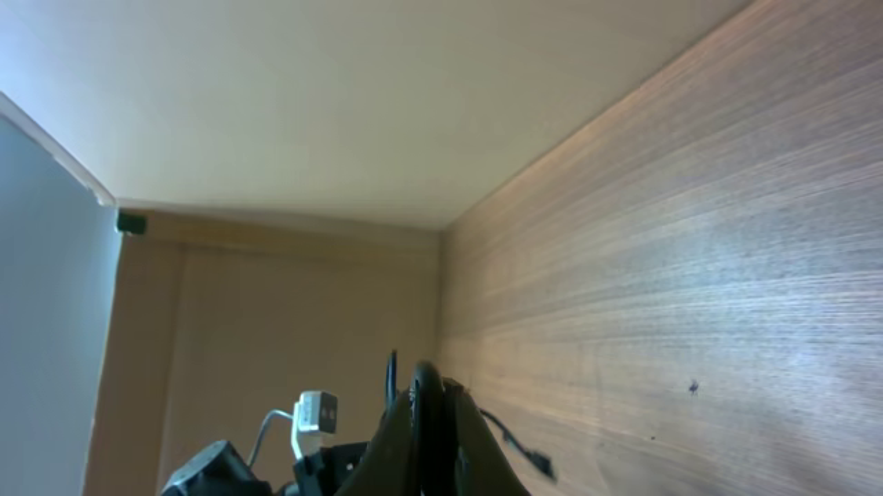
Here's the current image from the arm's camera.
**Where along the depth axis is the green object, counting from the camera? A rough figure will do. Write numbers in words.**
one hundred two centimetres

